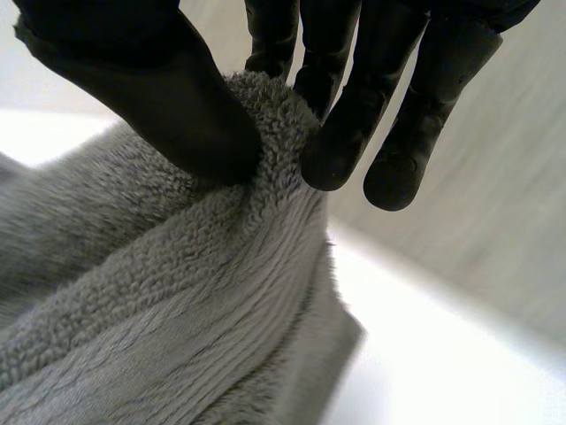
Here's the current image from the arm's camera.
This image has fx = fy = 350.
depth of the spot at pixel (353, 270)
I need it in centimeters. The camera is 50.5 centimeters from the spot at pixel (353, 270).
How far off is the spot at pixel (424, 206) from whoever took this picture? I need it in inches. Roughly 20.2 inches from the viewpoint.
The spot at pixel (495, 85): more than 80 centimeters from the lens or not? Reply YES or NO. NO
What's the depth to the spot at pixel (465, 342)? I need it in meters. It's about 0.428 meters away.
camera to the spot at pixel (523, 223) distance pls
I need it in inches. Roughly 17.4 inches.
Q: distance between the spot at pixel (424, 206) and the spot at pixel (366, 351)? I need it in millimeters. Roughly 249 millimeters.
